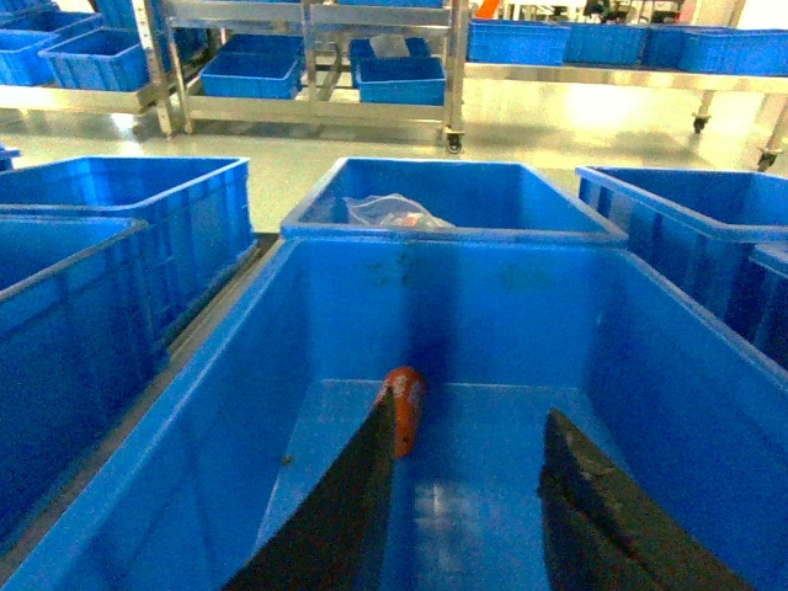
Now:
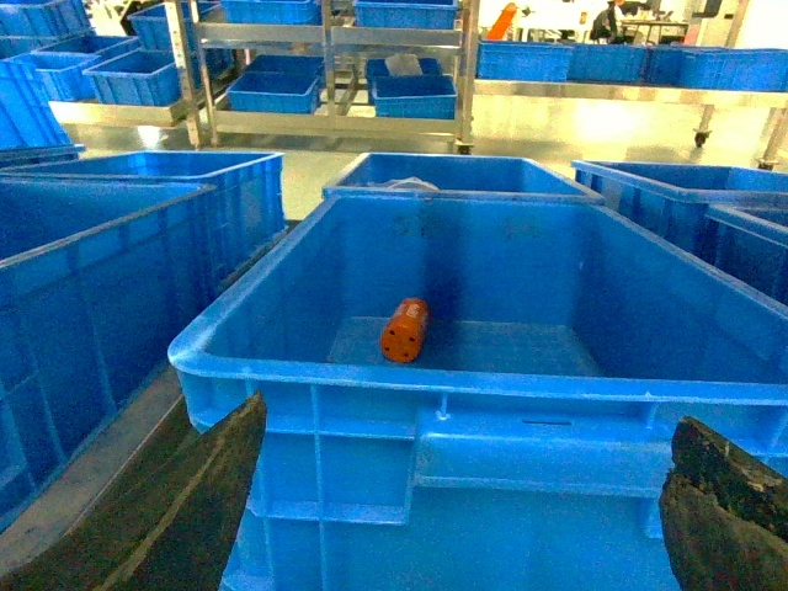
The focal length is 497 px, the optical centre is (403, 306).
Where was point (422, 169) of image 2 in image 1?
[407, 177]
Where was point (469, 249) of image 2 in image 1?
[463, 300]
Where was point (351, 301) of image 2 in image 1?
[319, 362]
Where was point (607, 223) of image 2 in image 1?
[632, 275]
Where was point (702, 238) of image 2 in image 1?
[743, 286]
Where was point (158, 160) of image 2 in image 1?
[105, 167]
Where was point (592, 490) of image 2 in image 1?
out of view
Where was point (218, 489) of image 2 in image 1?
on the gripper
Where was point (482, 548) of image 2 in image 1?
out of view
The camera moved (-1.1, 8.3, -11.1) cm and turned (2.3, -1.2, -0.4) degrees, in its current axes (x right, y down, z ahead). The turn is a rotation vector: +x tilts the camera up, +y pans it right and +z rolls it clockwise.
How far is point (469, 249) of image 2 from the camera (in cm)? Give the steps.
In image 1: (463, 300)
Lens distortion: small
Corrected for the turn = (463, 300) rotated by (-2.3, 1.2, 0.4) degrees = (474, 320)
Parallax in y = 320 - 249 = 71 px
Pixels from centre = 320 - 306 = 14 px
Depth = (focal length · move down - pixels from centre · move ahead) / parallax = (497 · 8.3 - 14 · (-11.1)) / 71 = (4125.1 - (-155.4)) / 71 = 4280.5 / 71 = 60.3 cm
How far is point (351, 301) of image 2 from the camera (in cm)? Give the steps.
In image 1: (319, 362)
Lens distortion: small
Corrected for the turn = (319, 362) rotated by (-2.3, 1.2, 0.4) degrees = (329, 382)
Parallax in y = 382 - 301 = 81 px
Pixels from centre = 382 - 306 = 76 px
Depth = (focal length · move down - pixels from centre · move ahead) / parallax = (497 · 8.3 - 76 · (-11.1)) / 81 = (4125.1 - (-843.6)) / 81 = 4968.7 / 81 = 61.3 cm
